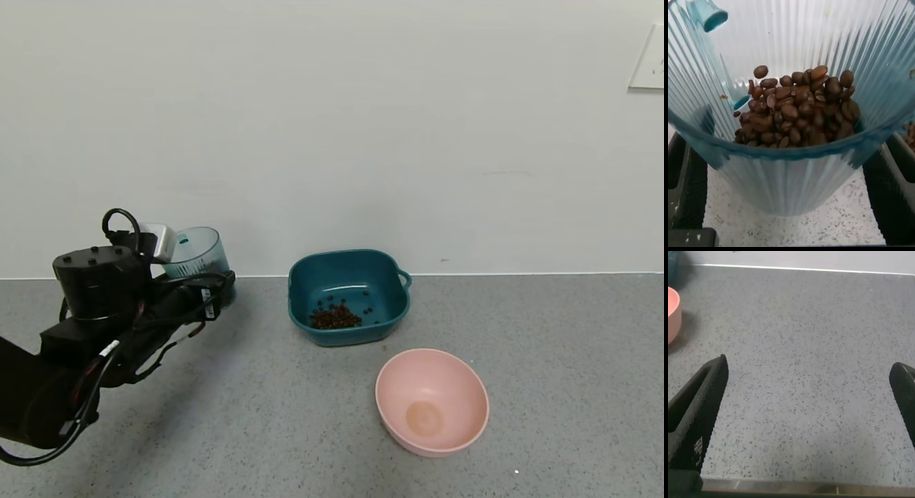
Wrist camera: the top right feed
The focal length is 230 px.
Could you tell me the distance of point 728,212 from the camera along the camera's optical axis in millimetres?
251

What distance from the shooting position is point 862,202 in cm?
26.9

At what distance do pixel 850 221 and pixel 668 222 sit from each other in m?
0.231

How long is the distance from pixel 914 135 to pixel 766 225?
0.716ft

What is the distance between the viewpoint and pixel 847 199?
271mm

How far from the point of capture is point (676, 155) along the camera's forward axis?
0.084m

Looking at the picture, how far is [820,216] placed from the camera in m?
0.257

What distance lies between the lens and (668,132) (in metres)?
0.305

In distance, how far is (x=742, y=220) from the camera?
24.8 cm

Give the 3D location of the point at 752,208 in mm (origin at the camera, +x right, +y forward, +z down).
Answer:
(-44, 256, 97)

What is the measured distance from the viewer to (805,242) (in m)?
0.240

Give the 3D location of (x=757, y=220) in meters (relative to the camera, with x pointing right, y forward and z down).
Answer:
(-0.038, 0.249, 0.108)

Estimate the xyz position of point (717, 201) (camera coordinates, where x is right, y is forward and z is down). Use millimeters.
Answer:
(-86, 256, 91)

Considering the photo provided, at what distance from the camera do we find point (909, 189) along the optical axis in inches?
3.13
